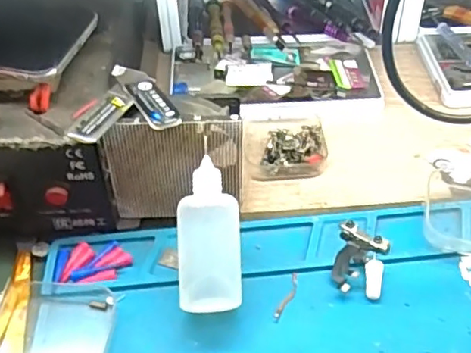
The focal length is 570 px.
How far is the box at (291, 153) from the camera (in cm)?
43.2
